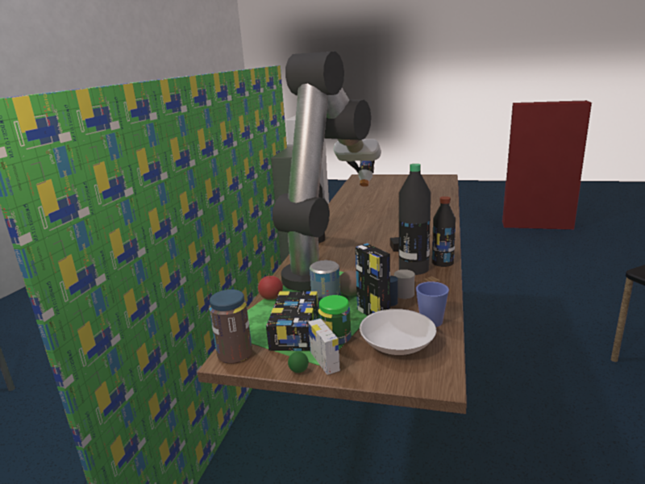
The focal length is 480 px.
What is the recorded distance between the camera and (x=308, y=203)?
1.251 metres

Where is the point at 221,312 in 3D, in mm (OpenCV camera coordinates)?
(-207, 144, 983)

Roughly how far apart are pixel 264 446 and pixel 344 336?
1078 millimetres

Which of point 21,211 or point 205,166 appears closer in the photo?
point 21,211

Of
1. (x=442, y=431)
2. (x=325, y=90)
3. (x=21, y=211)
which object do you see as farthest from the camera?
(x=442, y=431)

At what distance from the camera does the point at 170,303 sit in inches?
60.73

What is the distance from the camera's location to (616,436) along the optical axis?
1.853m

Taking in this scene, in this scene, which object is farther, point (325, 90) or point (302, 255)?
point (302, 255)

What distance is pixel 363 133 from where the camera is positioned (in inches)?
52.48

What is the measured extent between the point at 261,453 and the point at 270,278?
95.4 cm

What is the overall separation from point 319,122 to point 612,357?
1.927 m

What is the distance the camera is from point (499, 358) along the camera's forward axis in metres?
2.353

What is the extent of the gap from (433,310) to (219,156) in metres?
1.094

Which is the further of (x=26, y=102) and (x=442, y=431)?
(x=442, y=431)

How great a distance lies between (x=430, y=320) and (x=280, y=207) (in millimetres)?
490

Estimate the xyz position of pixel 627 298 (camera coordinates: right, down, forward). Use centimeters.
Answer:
(136.7, 25.5, 215.6)

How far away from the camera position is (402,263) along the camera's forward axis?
4.556 ft

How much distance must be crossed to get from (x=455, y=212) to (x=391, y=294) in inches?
31.16

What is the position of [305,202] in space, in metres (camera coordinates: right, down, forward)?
(-0.045, -0.104, 1.260)

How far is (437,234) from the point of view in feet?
4.571

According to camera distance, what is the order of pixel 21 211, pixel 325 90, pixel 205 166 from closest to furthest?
pixel 21 211, pixel 325 90, pixel 205 166

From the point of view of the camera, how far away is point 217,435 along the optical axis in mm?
1906

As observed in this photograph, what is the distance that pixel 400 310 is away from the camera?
3.680 feet
